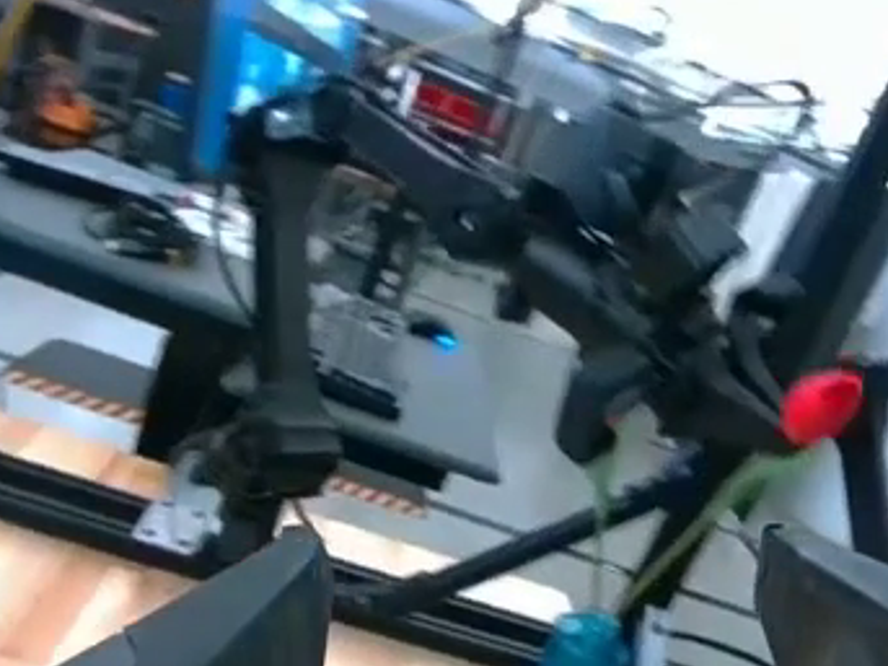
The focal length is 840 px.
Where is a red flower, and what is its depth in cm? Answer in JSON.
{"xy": [821, 397], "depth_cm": 42.4}
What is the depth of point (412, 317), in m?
1.555
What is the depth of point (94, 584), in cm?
66.0
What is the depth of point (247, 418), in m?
0.693
